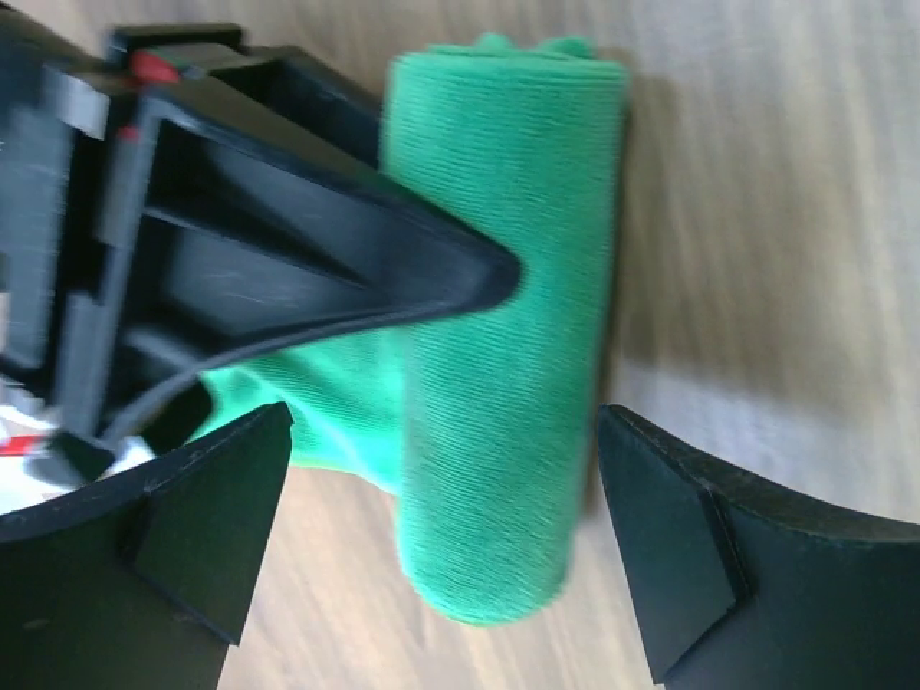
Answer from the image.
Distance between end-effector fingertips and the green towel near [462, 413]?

I estimate 0.011 m.

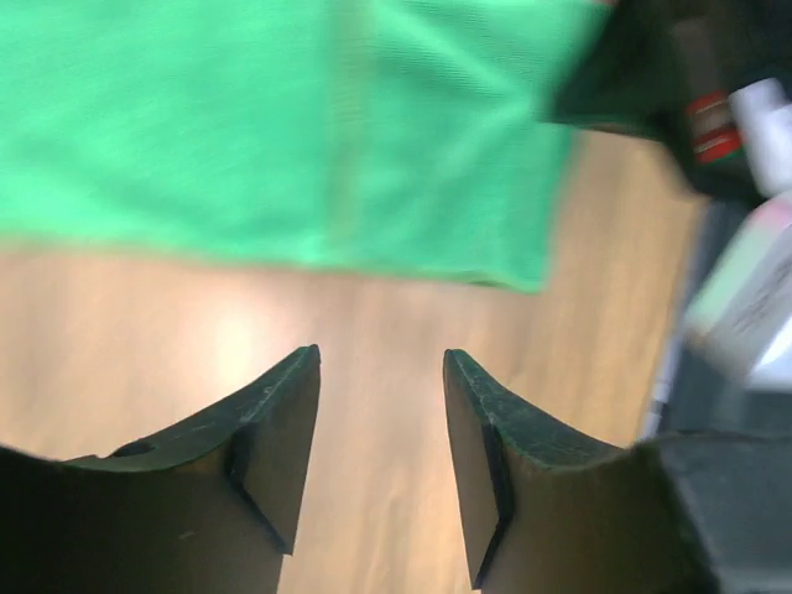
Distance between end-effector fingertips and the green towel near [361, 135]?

I estimate 0.163 m.

